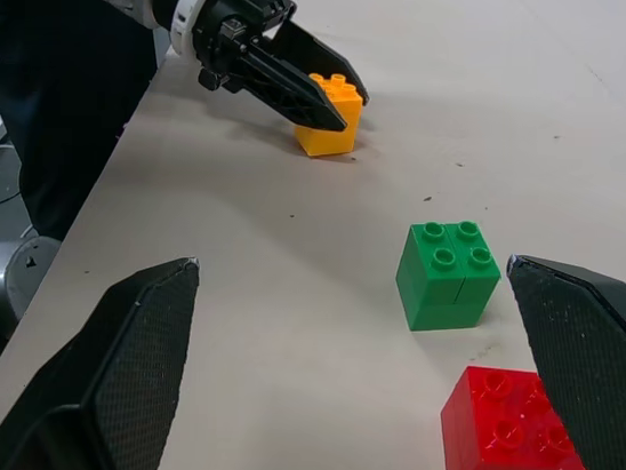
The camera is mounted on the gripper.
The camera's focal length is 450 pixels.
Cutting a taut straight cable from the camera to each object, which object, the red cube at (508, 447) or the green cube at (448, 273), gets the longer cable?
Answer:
the green cube
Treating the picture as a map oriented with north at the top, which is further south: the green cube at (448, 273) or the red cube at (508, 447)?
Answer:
the red cube
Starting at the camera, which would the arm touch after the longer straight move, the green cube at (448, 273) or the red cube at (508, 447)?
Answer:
the green cube
